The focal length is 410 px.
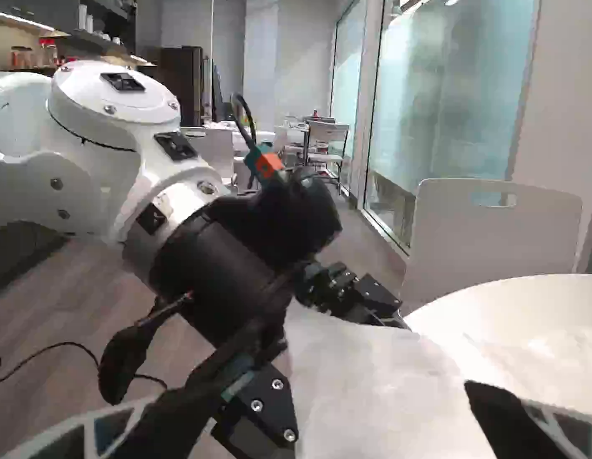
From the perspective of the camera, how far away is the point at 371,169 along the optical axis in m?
4.204

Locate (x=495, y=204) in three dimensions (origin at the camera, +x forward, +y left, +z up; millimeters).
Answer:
(1013, -517, 75)

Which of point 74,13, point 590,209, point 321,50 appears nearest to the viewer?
point 590,209

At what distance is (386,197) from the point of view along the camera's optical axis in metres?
3.649

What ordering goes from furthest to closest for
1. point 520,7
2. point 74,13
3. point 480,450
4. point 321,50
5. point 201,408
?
1. point 321,50
2. point 74,13
3. point 520,7
4. point 480,450
5. point 201,408

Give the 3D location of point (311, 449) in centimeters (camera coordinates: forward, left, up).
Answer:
(16.5, -0.5, -9.5)

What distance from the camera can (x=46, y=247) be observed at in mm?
2613

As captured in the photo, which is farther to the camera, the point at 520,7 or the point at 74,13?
the point at 74,13

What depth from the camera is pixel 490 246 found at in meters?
0.965

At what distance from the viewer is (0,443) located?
3.647 ft

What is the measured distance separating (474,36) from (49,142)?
2238 mm

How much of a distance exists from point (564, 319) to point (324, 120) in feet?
16.399

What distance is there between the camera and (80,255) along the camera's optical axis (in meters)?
2.700

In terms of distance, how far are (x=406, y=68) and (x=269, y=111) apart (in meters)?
3.423

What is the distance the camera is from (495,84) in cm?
174.7

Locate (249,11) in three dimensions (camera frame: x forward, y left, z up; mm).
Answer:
(5951, 691, 3134)

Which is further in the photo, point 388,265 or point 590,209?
point 388,265

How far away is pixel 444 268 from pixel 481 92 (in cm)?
129.1

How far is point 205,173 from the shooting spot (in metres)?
0.240

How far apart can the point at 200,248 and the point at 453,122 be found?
2278 mm

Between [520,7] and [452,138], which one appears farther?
[452,138]

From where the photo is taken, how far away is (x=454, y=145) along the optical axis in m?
2.158

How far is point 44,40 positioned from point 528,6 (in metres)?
3.359
